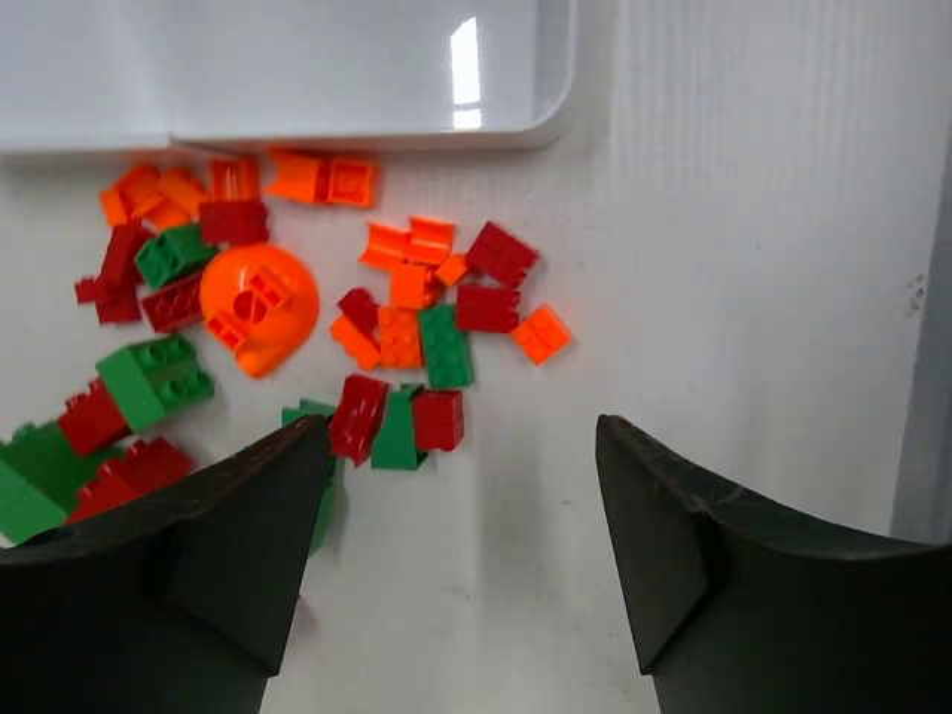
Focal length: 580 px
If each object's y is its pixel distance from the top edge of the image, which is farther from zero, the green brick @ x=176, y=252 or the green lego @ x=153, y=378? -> the green lego
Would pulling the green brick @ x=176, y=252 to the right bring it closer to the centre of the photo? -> yes
